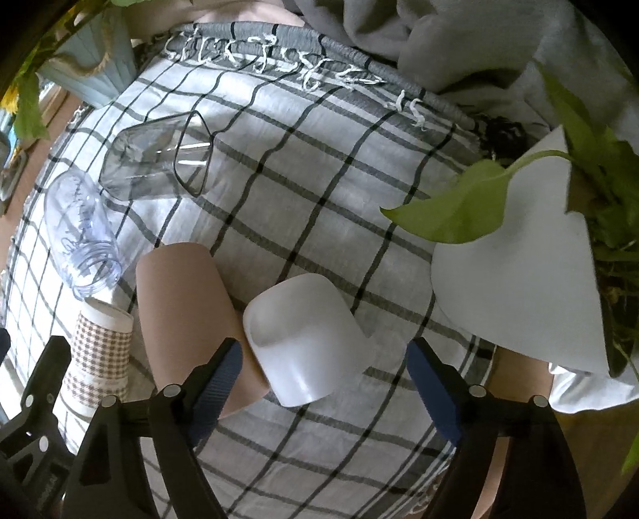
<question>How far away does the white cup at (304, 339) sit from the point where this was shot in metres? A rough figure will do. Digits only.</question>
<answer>0.13</answer>
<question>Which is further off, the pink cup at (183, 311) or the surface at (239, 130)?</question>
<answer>surface at (239, 130)</answer>
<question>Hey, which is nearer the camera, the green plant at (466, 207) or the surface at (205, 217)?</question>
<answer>green plant at (466, 207)</answer>
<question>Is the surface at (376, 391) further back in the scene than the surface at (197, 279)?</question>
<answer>yes</answer>
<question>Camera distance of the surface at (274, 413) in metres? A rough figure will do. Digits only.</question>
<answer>0.17</answer>
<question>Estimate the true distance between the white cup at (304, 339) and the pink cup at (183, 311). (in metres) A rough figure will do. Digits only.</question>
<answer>0.07</answer>
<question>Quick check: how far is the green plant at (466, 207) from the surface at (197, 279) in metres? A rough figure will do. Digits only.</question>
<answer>0.14</answer>
